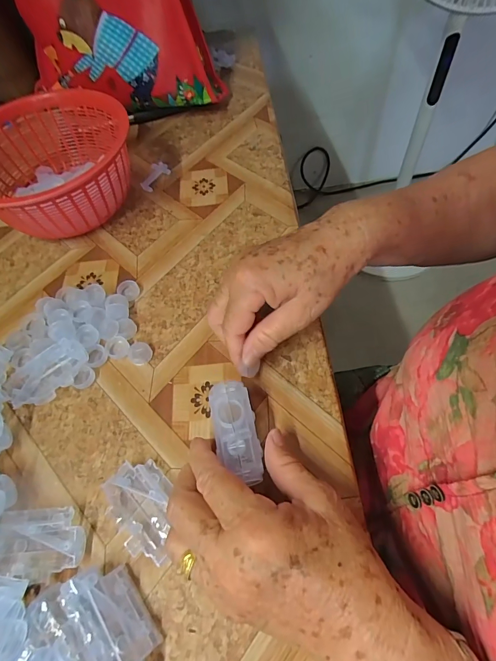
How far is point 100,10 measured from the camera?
0.432m

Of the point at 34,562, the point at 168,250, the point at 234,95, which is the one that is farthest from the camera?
the point at 234,95

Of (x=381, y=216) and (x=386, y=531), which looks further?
(x=386, y=531)

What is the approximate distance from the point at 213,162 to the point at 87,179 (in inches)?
6.97

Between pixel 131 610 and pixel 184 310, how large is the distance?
22.8 centimetres

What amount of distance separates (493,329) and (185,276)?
26.6 centimetres

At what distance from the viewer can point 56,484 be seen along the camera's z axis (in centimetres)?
27.2

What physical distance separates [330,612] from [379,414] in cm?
18.3

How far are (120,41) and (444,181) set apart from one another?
44.0cm

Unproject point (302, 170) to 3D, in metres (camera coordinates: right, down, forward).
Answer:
(0.249, -0.737, 1.644)

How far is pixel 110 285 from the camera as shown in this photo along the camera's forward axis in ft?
1.207

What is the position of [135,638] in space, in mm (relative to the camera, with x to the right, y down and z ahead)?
(-67, 183, 213)

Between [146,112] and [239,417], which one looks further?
[146,112]

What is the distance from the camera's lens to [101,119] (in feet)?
1.424

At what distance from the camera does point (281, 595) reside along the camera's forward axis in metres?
0.175

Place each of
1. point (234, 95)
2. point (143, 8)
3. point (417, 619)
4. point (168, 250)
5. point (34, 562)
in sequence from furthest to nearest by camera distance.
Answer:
point (234, 95) > point (143, 8) > point (168, 250) > point (34, 562) > point (417, 619)

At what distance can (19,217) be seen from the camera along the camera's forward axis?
0.355m

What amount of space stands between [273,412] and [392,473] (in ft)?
0.350

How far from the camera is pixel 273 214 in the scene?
399 mm

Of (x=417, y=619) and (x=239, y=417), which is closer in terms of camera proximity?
(x=417, y=619)

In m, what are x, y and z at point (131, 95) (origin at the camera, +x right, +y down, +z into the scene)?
(-0.162, -0.326, 0.498)

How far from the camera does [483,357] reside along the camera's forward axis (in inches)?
8.73

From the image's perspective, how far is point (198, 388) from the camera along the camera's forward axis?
300 mm
